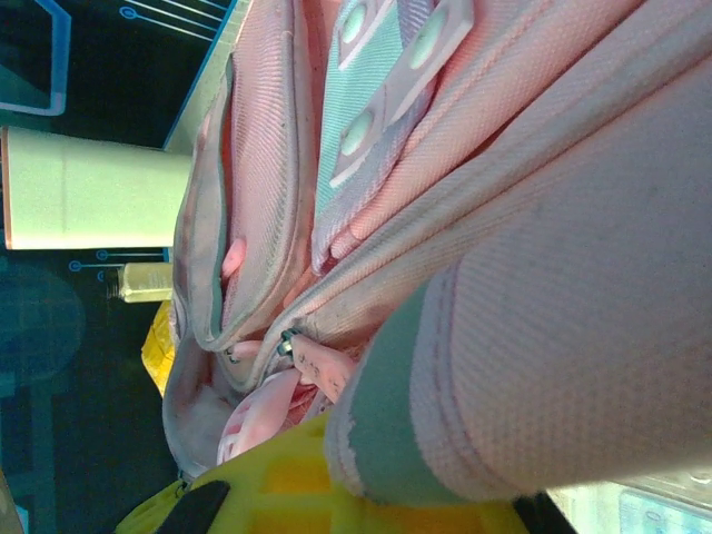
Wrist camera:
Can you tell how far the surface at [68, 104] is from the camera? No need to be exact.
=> around 0.63m
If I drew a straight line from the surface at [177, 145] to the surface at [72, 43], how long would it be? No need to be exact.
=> around 0.18m
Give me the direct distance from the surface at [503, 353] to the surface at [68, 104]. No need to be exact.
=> around 0.77m
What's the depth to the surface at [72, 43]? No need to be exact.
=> around 0.53m
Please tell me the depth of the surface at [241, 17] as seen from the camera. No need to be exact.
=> around 0.46m
